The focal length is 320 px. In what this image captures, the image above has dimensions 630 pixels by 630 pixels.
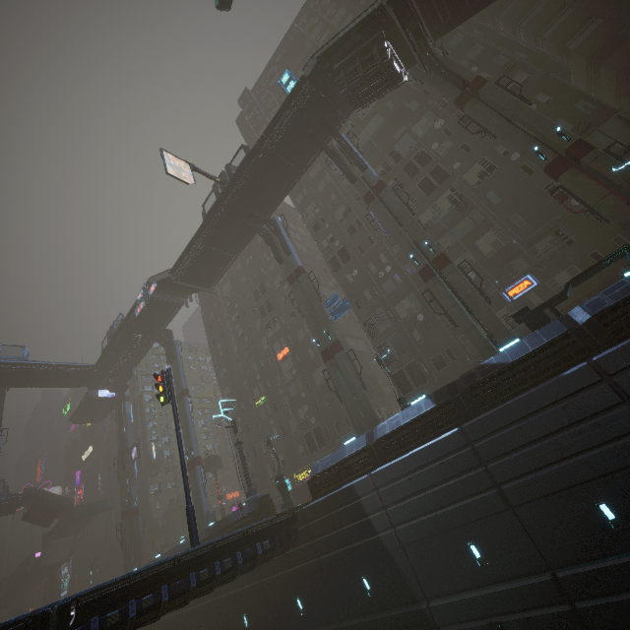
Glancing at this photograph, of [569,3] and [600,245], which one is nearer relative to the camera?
[600,245]

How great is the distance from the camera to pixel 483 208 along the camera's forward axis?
89.0ft

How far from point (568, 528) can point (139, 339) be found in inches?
1897

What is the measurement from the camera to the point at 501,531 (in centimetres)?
1366

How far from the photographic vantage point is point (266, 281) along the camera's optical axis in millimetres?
44156

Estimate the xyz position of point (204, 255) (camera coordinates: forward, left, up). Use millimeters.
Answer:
(34688, 12195, 6558)

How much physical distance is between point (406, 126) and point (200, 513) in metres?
49.6

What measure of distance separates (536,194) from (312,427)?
29180 millimetres

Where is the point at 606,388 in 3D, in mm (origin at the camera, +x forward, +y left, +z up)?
(12086, -11198, -2814)

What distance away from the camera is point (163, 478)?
61.6 metres

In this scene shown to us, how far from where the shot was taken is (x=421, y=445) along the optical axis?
16688 millimetres

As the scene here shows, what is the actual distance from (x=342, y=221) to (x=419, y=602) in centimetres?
3373

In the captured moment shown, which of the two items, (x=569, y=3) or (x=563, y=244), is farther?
(x=569, y=3)

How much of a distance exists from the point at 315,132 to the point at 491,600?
3312cm

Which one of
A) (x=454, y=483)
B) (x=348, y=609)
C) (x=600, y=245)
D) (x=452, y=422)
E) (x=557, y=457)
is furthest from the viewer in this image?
(x=600, y=245)

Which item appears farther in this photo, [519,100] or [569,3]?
[569,3]

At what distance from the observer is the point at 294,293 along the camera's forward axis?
30938 mm

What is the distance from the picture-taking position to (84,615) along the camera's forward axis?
12.1m

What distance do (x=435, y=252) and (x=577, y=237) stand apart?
1037 cm

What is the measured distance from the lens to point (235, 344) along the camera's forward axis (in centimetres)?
4822

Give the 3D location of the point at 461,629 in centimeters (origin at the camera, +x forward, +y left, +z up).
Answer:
(1384, -642, -1381)

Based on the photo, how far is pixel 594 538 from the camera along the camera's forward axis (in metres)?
11.8

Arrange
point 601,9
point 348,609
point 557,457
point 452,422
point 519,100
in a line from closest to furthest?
point 557,457
point 452,422
point 348,609
point 519,100
point 601,9
